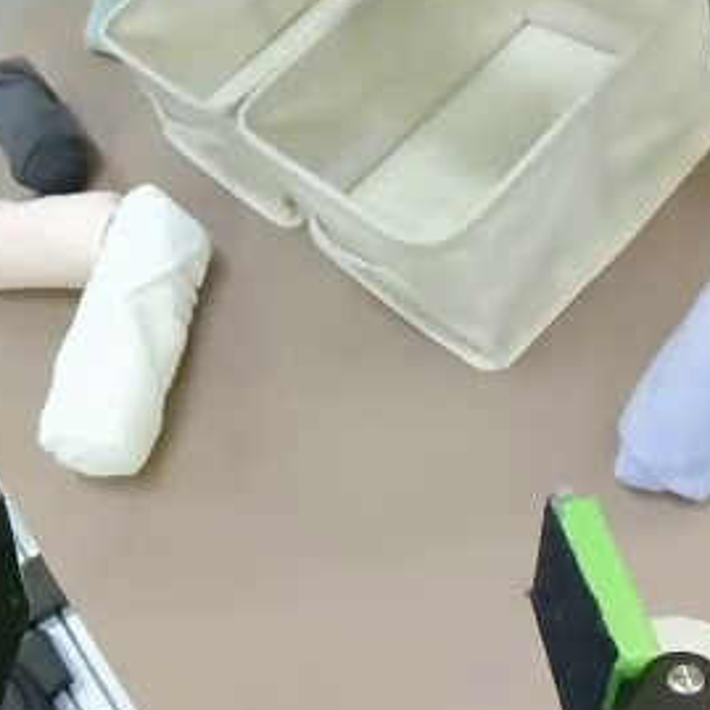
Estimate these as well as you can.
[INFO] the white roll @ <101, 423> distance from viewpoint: 65.1 centimeters
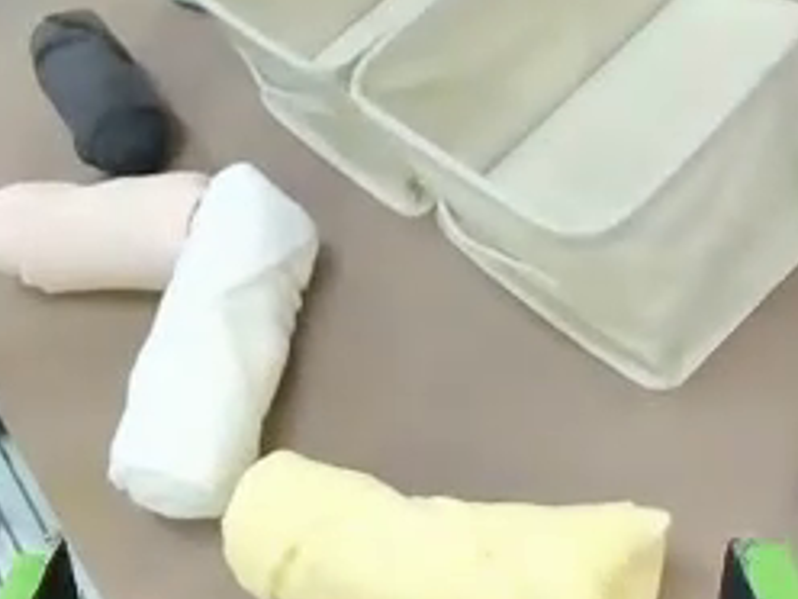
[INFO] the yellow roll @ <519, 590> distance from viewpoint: 50.6 centimeters
